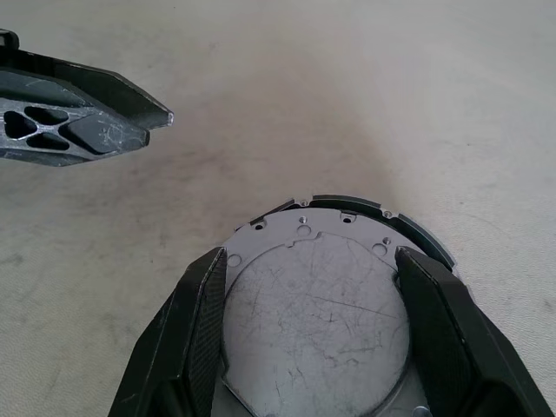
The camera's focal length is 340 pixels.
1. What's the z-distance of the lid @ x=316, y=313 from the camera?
92 millimetres
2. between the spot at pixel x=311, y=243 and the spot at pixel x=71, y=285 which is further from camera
the spot at pixel x=71, y=285
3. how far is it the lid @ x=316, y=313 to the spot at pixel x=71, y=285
103 millimetres
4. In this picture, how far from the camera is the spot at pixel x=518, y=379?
59 millimetres
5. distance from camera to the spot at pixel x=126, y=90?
127 millimetres
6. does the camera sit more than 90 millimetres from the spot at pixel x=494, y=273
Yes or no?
yes
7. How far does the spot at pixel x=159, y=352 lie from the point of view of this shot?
65 millimetres
